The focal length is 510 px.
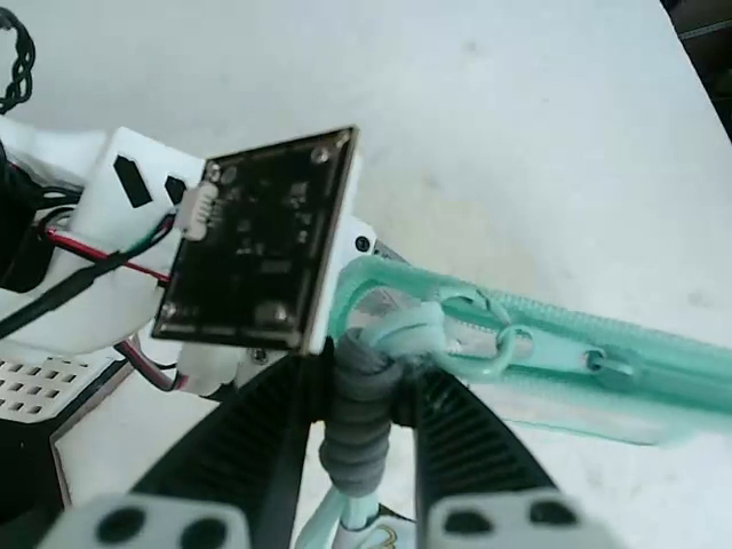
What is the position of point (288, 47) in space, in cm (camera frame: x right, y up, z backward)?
(-5.7, 15.1, -34.4)

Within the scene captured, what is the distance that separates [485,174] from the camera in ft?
1.17

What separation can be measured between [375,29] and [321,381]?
0.30 m

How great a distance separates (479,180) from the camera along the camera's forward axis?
35.3cm

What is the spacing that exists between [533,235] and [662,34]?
21.8 centimetres

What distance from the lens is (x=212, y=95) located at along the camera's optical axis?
0.33 metres

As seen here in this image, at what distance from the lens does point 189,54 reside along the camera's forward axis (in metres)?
0.34

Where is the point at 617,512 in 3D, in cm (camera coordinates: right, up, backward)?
(15.9, -15.6, -33.9)

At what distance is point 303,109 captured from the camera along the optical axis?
1.118 ft

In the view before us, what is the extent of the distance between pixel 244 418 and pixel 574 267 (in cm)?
30.9

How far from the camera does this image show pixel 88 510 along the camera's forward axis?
0.07m

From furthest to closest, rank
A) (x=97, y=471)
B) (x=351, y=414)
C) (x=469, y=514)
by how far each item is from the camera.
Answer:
(x=97, y=471)
(x=351, y=414)
(x=469, y=514)

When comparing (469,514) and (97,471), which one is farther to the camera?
(97,471)

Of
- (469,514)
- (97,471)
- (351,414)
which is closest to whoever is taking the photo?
(469,514)

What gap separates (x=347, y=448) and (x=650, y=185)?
0.35 m

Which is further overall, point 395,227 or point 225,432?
point 395,227

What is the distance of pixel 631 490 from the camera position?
34.3cm

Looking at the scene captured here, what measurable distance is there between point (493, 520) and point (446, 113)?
0.32 m

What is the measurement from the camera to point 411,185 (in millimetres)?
344

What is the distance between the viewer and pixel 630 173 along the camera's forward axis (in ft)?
1.26

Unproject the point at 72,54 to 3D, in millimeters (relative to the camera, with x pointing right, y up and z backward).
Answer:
(-191, 139, -326)

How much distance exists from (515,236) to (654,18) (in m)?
0.23

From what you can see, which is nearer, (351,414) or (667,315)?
(351,414)
